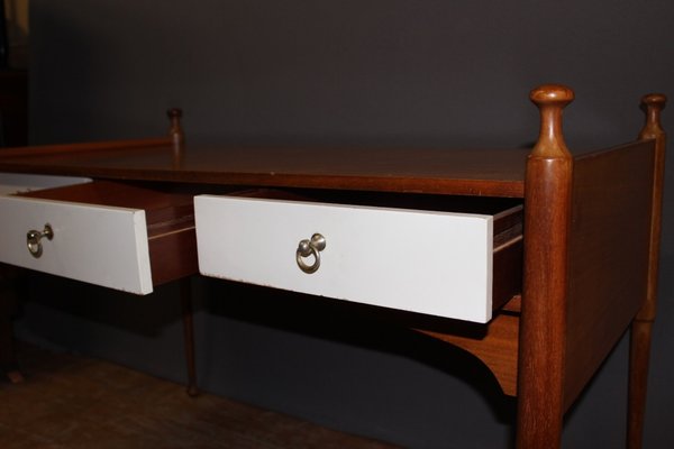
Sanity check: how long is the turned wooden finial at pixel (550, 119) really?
7.2 cm
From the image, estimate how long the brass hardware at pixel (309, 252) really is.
4.5 cm
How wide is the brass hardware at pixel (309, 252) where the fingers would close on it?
2.6 cm
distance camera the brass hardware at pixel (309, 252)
119.6 cm
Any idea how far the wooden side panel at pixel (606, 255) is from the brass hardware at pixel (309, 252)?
34.8 cm
